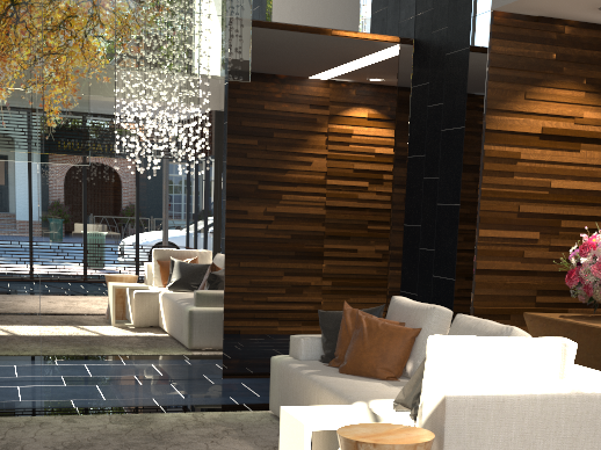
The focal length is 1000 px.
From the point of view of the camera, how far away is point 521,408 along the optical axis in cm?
408

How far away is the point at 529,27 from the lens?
23.9 ft

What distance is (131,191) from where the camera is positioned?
791 centimetres

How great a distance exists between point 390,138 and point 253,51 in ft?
8.04

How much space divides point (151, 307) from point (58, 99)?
73.2 inches

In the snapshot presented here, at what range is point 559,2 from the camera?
22.5 ft

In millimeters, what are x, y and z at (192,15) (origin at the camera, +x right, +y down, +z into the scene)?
(-707, -1355, 7091)

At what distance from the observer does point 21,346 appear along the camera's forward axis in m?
7.69

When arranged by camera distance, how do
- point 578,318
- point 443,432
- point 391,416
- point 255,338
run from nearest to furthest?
point 443,432 → point 391,416 → point 578,318 → point 255,338

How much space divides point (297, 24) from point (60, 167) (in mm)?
2149

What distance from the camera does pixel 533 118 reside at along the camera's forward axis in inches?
289

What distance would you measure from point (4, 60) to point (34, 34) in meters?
0.26

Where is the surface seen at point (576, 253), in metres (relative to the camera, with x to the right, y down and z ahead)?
(1.85, 0.19, 6.70)

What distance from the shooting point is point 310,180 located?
11365 mm

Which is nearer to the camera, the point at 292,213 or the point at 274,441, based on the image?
the point at 274,441

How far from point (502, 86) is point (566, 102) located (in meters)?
0.53

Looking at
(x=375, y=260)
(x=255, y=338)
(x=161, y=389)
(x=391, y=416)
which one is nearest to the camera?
(x=391, y=416)

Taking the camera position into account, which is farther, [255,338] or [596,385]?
[255,338]

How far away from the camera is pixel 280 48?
945cm

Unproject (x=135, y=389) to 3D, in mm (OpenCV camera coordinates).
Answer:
(-1245, 1234, 7537)

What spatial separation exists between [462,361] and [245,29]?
3652 mm

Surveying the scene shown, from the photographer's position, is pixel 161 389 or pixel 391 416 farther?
pixel 161 389

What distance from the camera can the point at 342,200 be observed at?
11487mm
